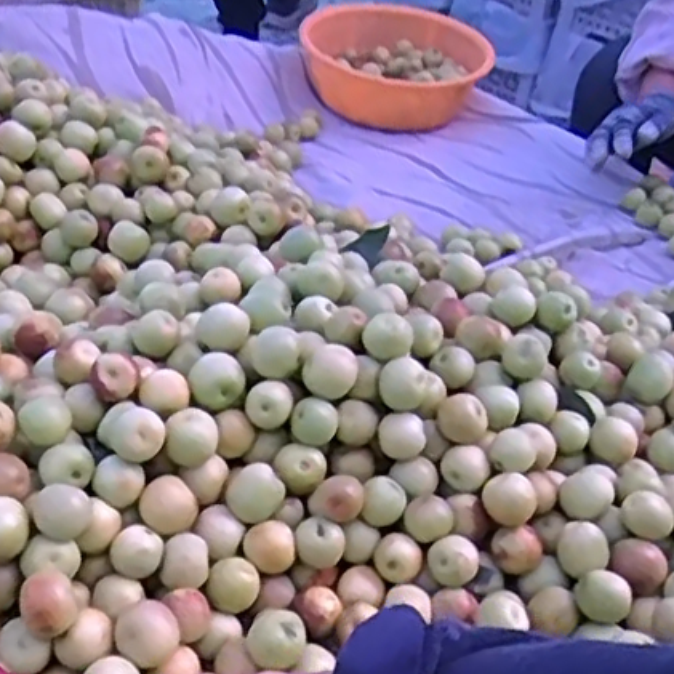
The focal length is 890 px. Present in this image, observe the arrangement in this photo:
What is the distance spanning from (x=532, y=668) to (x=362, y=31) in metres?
1.22

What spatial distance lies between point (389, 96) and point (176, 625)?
36.64 inches

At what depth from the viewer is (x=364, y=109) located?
128.3 centimetres

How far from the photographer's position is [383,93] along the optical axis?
124.3 centimetres

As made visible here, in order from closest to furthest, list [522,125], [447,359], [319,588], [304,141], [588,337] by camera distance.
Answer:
1. [319,588]
2. [447,359]
3. [588,337]
4. [304,141]
5. [522,125]

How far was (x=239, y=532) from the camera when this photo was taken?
523 mm

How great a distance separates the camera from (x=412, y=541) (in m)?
0.53

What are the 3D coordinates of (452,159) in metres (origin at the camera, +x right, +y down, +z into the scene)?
(0.153, -0.236, 1.197)

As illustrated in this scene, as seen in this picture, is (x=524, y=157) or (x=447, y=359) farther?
(x=524, y=157)

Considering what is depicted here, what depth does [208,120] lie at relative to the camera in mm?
1117

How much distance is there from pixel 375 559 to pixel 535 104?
6.514 feet

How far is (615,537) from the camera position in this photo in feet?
1.81

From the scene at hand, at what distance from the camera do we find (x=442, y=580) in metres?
0.53

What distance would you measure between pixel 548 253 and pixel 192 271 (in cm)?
41.7

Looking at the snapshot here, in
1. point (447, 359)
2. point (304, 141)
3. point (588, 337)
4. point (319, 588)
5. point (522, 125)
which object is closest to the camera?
point (319, 588)

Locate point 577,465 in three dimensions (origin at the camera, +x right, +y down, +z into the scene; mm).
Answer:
(162, 87, 605)

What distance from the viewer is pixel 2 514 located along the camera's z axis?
46.3 cm

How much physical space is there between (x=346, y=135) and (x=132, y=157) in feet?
1.56

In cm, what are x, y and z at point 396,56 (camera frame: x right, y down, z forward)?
(8.4, -39.9, 128.5)

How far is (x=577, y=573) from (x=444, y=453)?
0.11 meters

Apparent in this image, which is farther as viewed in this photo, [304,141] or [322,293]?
[304,141]

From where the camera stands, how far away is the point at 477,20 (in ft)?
7.44

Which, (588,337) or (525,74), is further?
(525,74)
